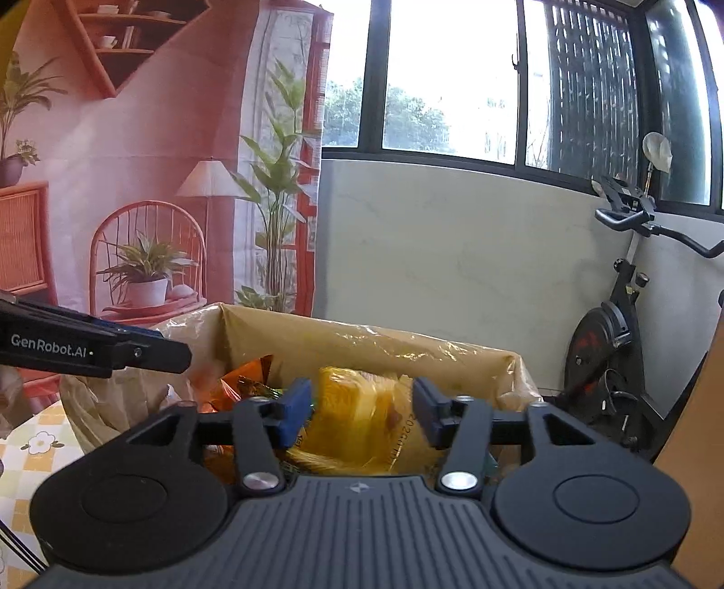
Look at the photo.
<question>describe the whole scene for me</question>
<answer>A gripper is in front of an open brown box or bin with shiny, plastic-looking edges, holding colourful packaged items. Behind it are a pale wall with dark-framed windows and a pinkish backdrop showing plants, a chair and a lamp. An exercise bike stands on the right.</answer>
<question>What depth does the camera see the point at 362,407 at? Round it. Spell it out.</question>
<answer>twenty centimetres</answer>
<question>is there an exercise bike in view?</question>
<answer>Yes, there's a dark one on the right side by the wall.</answer>
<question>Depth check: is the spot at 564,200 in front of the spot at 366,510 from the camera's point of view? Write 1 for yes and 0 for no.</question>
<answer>0</answer>
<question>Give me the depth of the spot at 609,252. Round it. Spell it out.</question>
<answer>one hundred twenty-four centimetres</answer>
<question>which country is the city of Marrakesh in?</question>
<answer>Marrakesh is in Morocco.</answer>
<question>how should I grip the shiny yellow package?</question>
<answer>Close on it gently and lift slowly, since the wrapping looks thin and could crumple or slip.</answer>
